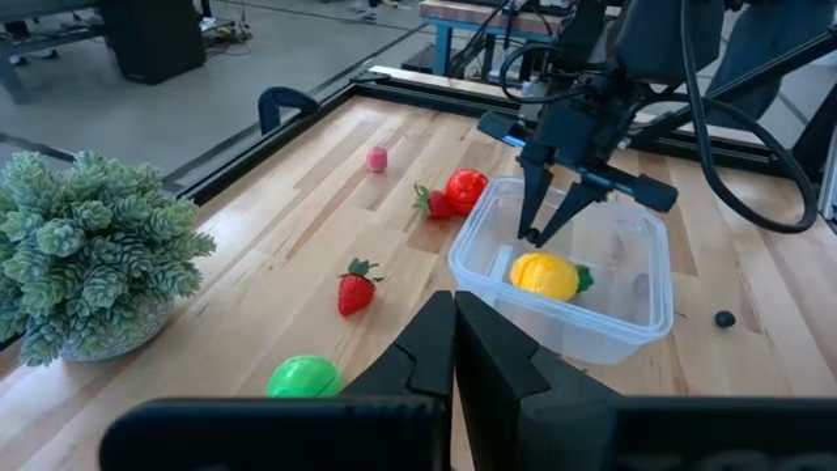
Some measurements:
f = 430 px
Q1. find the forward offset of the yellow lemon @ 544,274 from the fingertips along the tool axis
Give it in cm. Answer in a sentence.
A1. The remaining forward travel before the fingers are even with the yellow lemon @ 544,274 is 24.4 cm.

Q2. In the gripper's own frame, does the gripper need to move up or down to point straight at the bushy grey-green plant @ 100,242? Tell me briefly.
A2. It's down in the gripper's frame.

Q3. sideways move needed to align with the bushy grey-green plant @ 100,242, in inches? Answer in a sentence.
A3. For the fingers to line up with the bushy grey-green plant @ 100,242, the hand should shift 8.2 in to the left.

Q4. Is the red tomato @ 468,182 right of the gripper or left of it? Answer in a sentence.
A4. The lateral correction needed for the red tomato @ 468,182 is to the right.

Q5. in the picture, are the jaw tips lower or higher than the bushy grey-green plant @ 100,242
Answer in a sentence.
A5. The jaw tips are lower in the picture.

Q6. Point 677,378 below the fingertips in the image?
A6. Yep.

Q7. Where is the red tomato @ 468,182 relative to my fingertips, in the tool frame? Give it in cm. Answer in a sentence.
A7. Move the gripper 4.2 cm to the right, 4.9 cm down and 38.1 cm forward.

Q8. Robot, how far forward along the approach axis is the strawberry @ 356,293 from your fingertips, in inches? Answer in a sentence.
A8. In the pointing direction, the distance still to close between the jaws and the strawberry @ 356,293 is 9.1 in.

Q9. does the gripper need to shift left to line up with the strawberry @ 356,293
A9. Yep.

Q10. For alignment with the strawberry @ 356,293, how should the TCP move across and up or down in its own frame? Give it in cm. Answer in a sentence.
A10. It's 6.7 cm to the left and 11.3 cm down in the gripper's frame.

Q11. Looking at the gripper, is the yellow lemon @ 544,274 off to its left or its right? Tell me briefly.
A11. The yellow lemon @ 544,274 lies to the gripper's right.

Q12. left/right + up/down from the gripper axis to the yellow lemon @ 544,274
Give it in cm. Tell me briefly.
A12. It's 9.7 cm to the right and 10.0 cm down.

